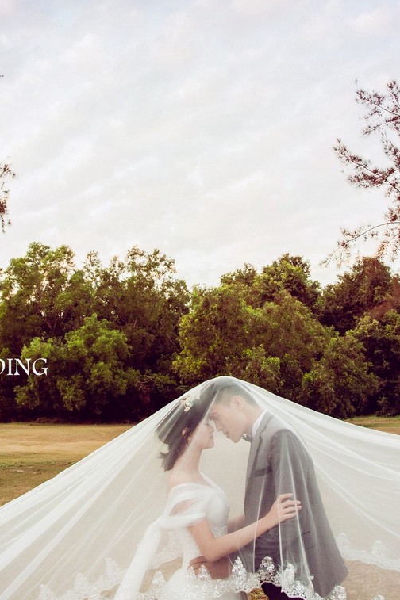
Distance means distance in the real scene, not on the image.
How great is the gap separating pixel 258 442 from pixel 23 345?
105 ft

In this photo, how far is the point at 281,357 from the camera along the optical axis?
22.6 metres

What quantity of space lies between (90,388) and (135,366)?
4.40 metres

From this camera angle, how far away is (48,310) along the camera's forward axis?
33326 mm

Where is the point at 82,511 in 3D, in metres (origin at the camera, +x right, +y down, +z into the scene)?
(-0.64, 1.13, 3.21)

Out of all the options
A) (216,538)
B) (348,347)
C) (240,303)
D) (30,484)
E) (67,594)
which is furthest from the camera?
(348,347)

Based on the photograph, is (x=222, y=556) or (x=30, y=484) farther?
(x=30, y=484)

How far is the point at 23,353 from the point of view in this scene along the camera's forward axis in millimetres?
29514

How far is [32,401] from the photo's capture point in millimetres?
30351

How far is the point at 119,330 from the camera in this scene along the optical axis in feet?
104

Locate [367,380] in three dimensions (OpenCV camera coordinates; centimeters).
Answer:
(739, 346, 2674)

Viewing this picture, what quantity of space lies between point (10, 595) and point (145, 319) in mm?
30867

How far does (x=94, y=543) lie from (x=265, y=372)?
17.7 meters

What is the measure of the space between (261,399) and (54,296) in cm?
3168

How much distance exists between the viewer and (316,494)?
2.61m

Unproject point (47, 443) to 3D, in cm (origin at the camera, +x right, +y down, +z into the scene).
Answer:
(-559, 513, 2111)

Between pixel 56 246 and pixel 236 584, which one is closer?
pixel 236 584

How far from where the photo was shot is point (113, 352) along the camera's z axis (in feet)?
97.9

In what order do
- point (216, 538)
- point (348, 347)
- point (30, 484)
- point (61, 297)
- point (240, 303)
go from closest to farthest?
point (216, 538) < point (30, 484) < point (240, 303) < point (348, 347) < point (61, 297)

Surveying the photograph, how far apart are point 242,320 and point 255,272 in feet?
51.3

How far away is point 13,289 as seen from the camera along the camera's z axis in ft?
107

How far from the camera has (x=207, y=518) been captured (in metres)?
2.61

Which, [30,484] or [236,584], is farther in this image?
[30,484]
